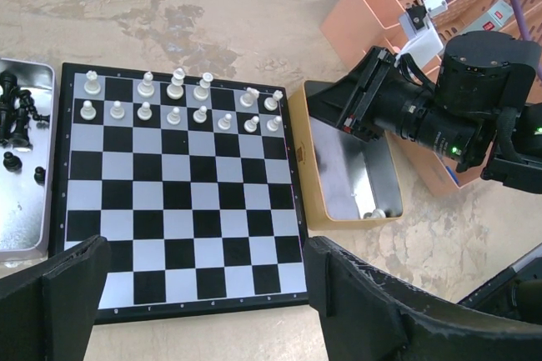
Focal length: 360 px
Q: How far away from the fingertips is the silver tray @ (4,236)? Reply in plain English.
A: From the fingertips, the distance to the silver tray @ (4,236) comes to 0.284 meters.
Q: Tell me which way, left or right, the TCP should go for the board @ (183,190). Reply in plain English.
A: Compared with the jaws, the board @ (183,190) is off to the left.
Q: For this image, determine the depth of the board @ (183,190). Reply in plain English.
A: The board @ (183,190) appears at a camera distance of 0.396 meters.
